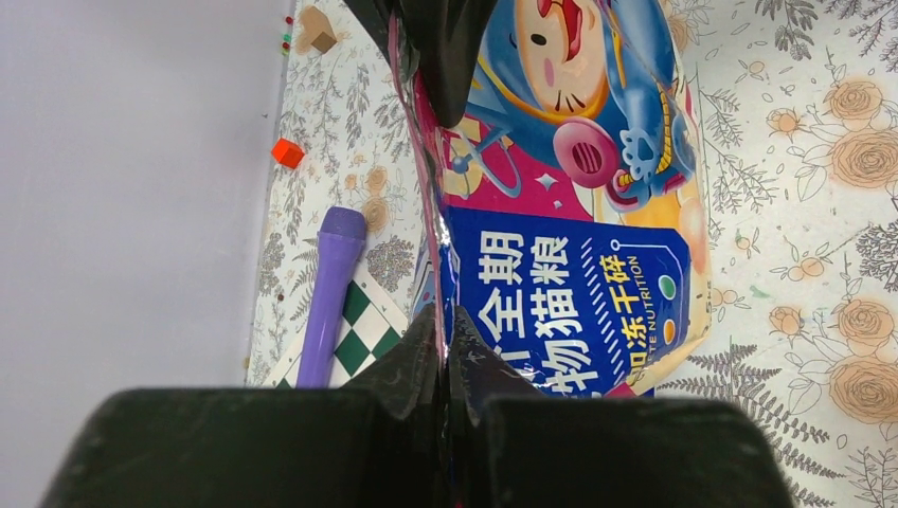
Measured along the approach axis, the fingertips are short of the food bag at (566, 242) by 0.04 m.
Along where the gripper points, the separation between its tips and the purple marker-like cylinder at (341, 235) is 0.23 m.
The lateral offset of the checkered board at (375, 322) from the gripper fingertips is 0.08 m to the left.
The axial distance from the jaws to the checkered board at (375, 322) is 0.17 m.
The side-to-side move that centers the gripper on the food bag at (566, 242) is 0.05 m to the right.
